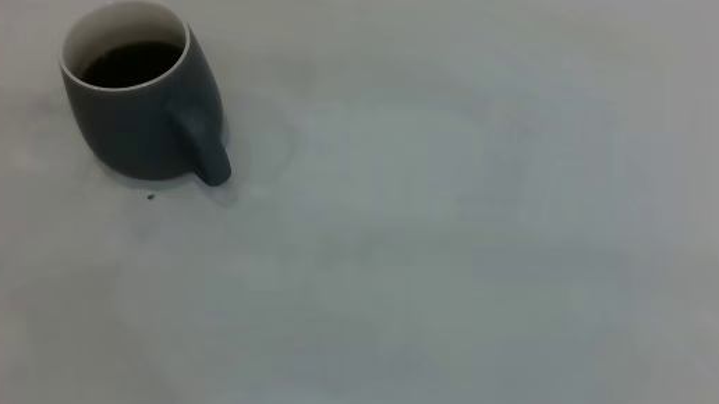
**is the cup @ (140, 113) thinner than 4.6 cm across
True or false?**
False

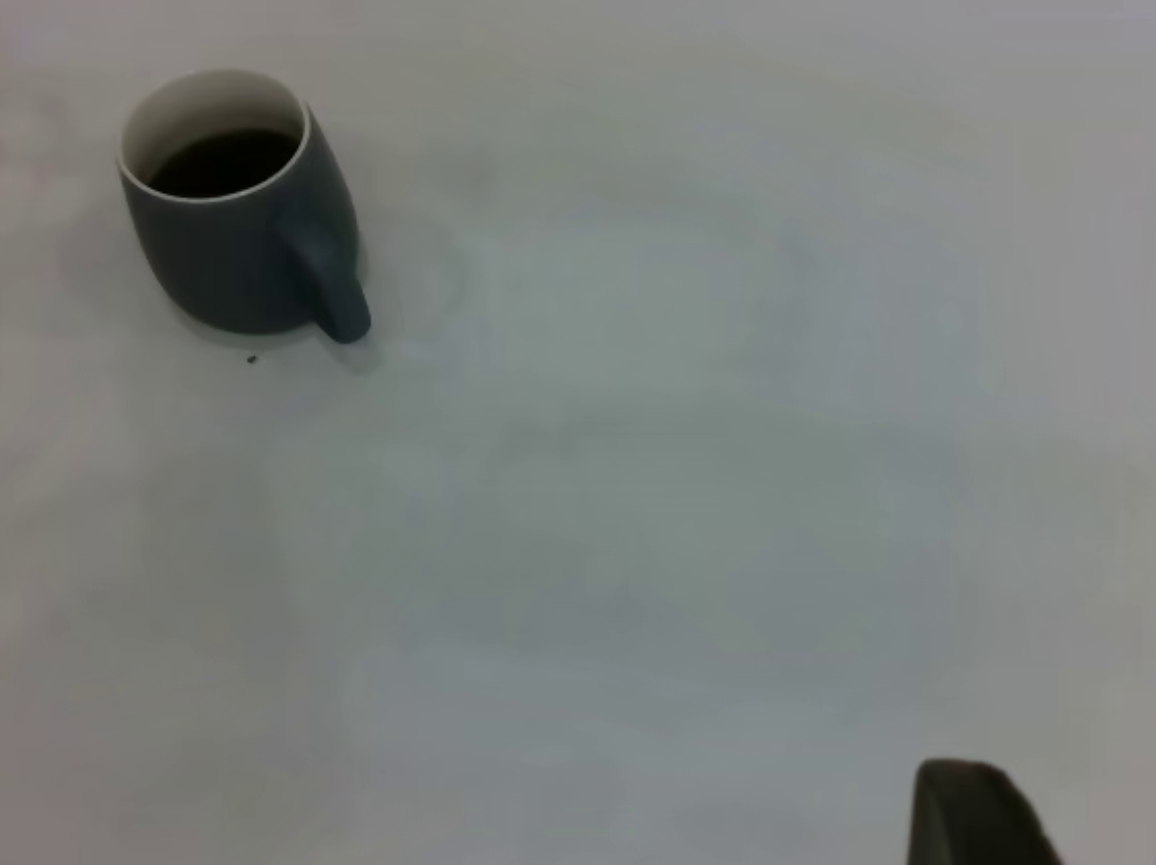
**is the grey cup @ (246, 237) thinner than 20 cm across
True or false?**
True

